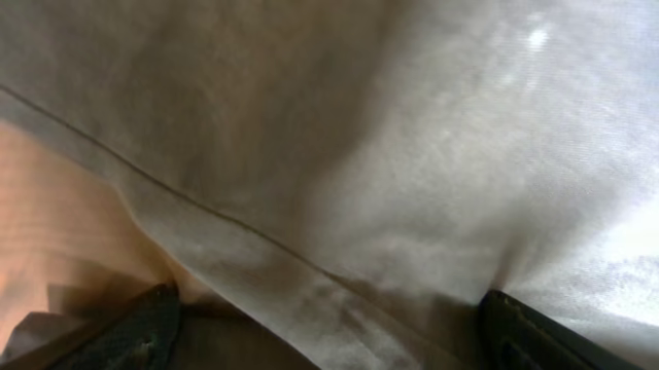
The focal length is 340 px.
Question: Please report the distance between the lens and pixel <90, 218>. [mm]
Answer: Depth: 86 mm.

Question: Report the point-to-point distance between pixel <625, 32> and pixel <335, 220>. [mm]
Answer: Close to 70 mm.

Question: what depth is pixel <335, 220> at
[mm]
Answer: About 83 mm.

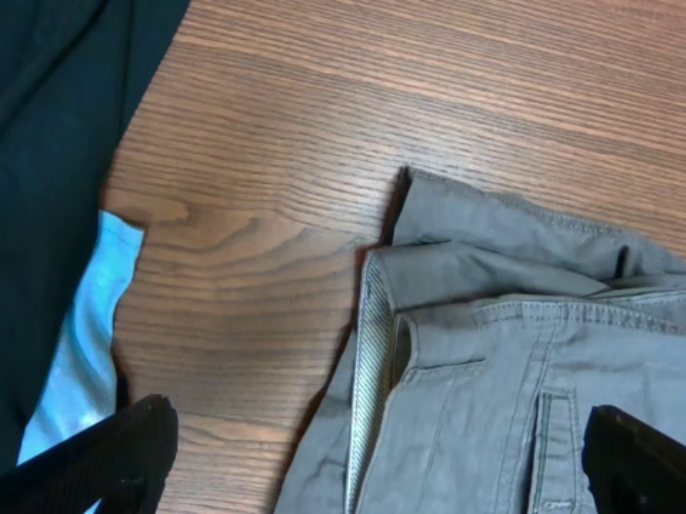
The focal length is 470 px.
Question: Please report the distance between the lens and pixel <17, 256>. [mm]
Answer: Depth: 244 mm.

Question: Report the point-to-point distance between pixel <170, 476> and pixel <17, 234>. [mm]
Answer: Close to 159 mm.

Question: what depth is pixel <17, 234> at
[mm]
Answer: About 244 mm.

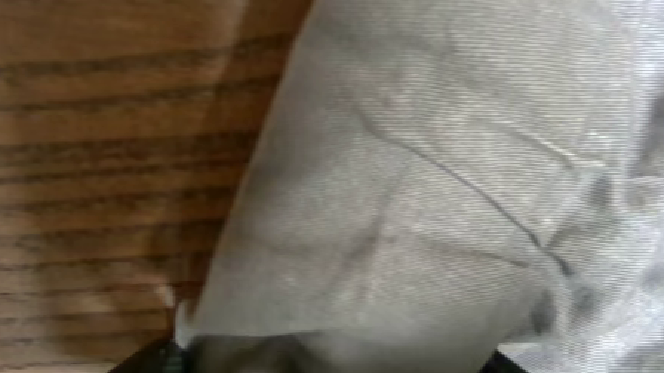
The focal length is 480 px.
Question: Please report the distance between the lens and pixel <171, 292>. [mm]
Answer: Depth: 91 mm.

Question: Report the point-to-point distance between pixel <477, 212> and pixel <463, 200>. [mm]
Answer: Close to 4 mm.

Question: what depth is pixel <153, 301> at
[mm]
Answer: About 91 mm.

